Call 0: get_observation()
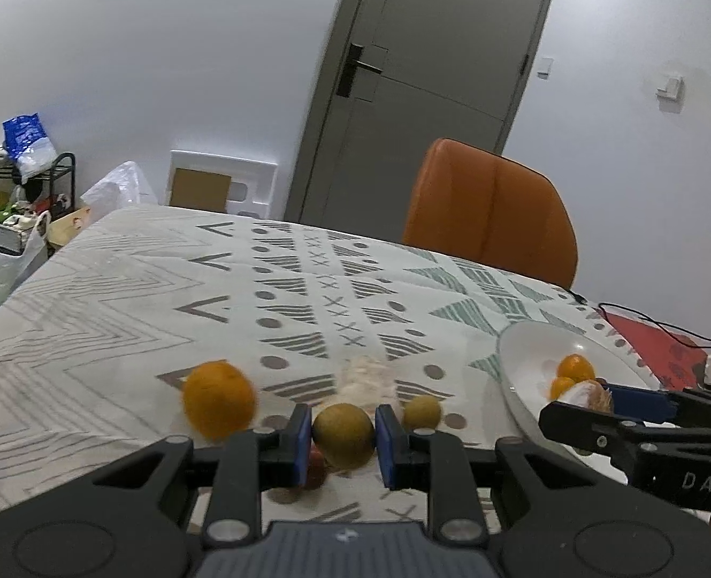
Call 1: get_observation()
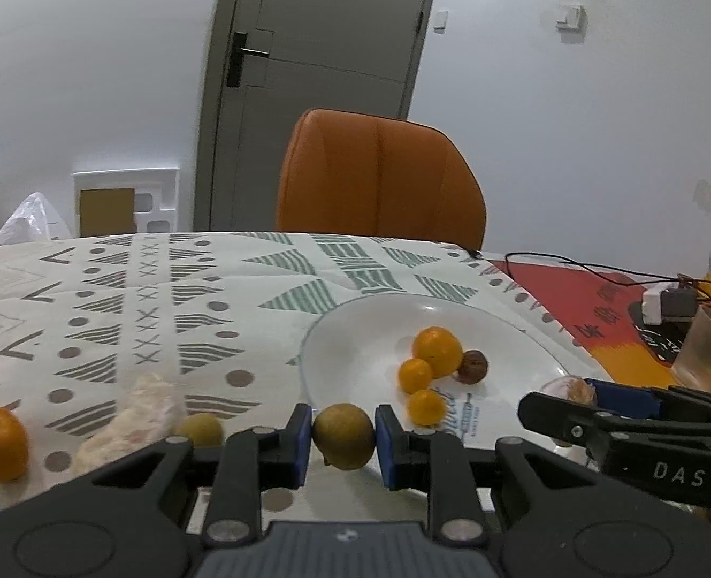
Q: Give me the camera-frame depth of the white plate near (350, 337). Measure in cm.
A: 28.8
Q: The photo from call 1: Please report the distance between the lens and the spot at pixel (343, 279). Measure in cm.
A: 40.5
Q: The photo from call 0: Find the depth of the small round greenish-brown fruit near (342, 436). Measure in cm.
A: 12.8
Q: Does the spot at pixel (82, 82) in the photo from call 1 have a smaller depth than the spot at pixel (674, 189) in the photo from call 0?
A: no
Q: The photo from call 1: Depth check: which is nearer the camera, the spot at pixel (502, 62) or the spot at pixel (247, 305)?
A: spot at pixel (247, 305)
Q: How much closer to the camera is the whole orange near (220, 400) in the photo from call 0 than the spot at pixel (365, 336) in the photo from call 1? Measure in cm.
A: 11.1
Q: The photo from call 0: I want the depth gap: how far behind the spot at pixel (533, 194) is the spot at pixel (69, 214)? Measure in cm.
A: 49.7
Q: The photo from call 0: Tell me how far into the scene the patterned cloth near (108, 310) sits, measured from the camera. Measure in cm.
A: 25.8
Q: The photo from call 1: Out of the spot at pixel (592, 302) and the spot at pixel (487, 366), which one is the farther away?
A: spot at pixel (592, 302)
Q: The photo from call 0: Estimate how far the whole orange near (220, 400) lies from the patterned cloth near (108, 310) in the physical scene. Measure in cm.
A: 14.4
